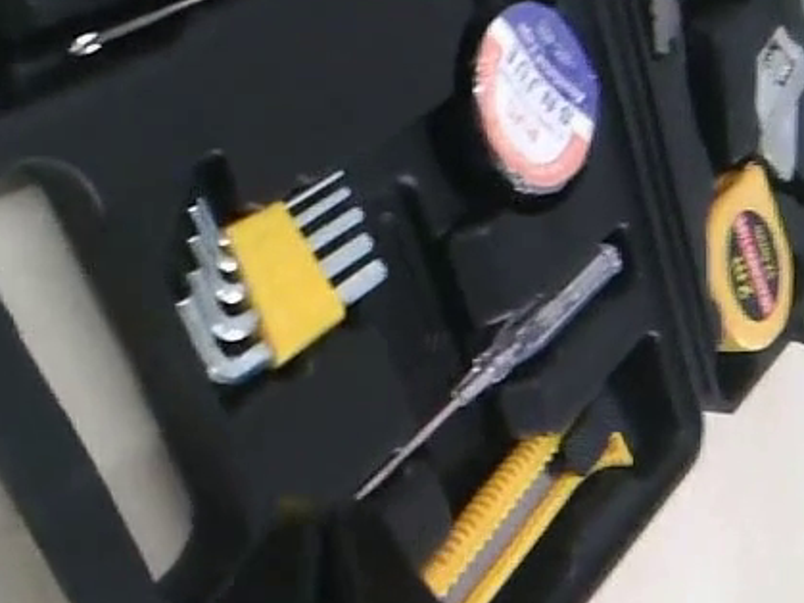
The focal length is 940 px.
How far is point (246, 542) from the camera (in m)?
0.205
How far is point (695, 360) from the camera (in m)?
0.326
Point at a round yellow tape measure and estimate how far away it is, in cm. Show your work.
Location: (749, 244)
Opposite edges: (746, 166), (754, 350)
Size in the image = sqrt((754 - 746)^2 + (350 - 166)^2) = 184 px
Real size ≈ 6.8 cm
Depth = focal length * real size / size in the image = 940 * 6.8 / 184 = 34.7 cm
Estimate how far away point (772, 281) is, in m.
0.355
